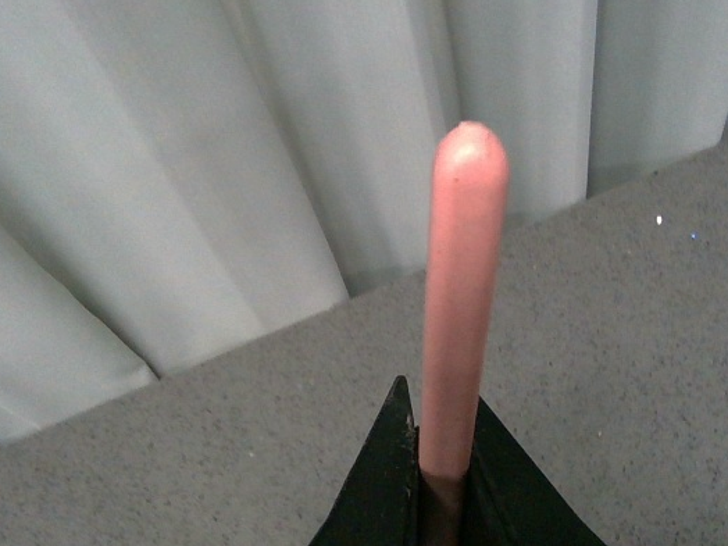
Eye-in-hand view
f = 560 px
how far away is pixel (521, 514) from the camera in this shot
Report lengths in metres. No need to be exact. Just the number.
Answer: 0.07
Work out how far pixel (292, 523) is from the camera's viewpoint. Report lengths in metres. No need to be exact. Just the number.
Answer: 0.35
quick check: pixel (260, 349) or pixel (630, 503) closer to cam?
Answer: pixel (630, 503)
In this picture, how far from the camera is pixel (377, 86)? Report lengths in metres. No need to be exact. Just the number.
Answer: 0.35
